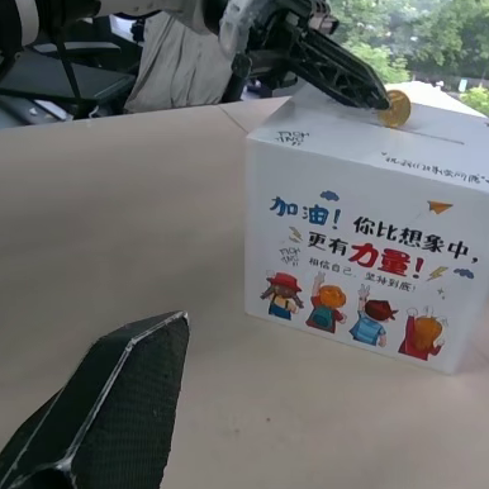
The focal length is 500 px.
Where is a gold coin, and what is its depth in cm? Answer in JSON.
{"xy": [392, 118], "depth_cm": 32.8}
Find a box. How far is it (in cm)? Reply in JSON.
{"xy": [380, 226], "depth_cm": 29.8}
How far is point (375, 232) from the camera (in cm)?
30.1
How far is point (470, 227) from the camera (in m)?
0.28
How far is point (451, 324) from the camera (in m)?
0.32
